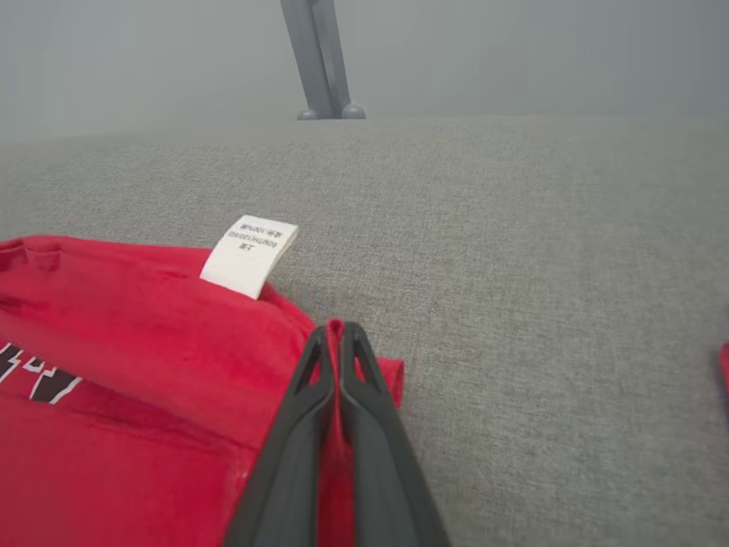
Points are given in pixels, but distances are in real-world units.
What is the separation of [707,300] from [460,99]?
0.483 metres

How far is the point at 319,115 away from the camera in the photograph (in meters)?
0.649

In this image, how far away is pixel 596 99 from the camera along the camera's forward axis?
513mm

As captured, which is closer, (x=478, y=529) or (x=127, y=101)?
(x=478, y=529)

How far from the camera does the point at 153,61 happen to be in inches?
25.63

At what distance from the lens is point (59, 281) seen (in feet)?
0.531

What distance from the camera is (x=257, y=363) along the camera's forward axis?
128 millimetres

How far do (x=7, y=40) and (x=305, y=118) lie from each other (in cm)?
63.6

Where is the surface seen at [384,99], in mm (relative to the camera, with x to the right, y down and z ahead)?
(29, -268, 604)

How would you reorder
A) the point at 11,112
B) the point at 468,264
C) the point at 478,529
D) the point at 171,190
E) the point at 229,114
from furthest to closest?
the point at 11,112
the point at 229,114
the point at 171,190
the point at 468,264
the point at 478,529

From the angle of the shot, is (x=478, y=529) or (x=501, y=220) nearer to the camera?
(x=478, y=529)

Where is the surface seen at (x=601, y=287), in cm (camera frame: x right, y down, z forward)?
(10.3, 0.6, 17.0)

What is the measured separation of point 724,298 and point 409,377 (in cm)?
13.4

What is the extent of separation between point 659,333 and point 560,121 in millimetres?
176

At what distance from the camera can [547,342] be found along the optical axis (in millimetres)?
155

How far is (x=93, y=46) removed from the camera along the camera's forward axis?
25.88 inches

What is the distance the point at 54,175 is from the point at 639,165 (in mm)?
471

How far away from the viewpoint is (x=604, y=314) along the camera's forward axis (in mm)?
161

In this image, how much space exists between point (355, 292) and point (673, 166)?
0.638ft

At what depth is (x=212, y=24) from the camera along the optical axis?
0.580 meters

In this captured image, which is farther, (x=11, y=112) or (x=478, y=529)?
(x=11, y=112)

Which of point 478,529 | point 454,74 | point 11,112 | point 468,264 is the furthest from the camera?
point 11,112

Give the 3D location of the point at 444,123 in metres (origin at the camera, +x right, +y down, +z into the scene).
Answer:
(0.058, -0.111, 0.292)
